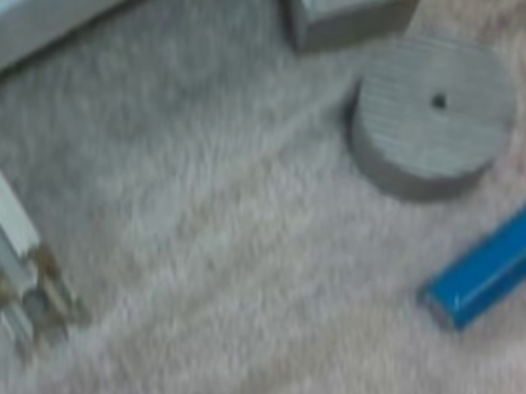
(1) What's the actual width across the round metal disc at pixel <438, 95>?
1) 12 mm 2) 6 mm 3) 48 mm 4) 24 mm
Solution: 3
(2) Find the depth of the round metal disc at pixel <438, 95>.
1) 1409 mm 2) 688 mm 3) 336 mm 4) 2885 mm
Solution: 3
